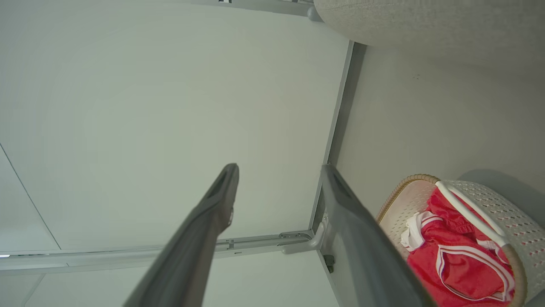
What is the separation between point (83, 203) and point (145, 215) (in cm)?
23.2

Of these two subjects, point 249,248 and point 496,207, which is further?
point 249,248

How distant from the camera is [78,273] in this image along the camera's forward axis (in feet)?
2.481

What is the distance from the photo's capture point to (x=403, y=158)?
57.6 centimetres

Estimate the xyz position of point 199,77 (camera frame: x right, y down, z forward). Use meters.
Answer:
(-0.234, -0.242, 0.668)

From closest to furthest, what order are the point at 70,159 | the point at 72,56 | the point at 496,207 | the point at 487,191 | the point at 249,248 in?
1. the point at 496,207
2. the point at 487,191
3. the point at 72,56
4. the point at 70,159
5. the point at 249,248

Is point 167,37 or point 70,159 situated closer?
point 167,37

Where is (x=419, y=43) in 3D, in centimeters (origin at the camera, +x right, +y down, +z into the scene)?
(15.3, -11.3, 20.9)

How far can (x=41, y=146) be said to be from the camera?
67.2cm

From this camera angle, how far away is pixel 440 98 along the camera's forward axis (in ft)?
1.524

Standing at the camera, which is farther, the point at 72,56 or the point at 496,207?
the point at 72,56

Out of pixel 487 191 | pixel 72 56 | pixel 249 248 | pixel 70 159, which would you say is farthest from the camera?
pixel 249 248

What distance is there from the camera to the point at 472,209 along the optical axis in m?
0.275

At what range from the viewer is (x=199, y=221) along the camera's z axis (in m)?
0.076

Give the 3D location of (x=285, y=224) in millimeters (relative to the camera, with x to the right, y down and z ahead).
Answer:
(71, 362, 1049)

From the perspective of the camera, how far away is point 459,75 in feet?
1.385

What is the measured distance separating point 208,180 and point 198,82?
1.260 ft

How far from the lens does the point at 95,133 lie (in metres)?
0.686

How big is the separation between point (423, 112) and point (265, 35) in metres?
0.497

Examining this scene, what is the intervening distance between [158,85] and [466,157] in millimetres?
829

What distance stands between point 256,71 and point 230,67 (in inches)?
3.35

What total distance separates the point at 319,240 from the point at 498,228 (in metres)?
0.760

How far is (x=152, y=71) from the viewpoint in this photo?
2.087 feet
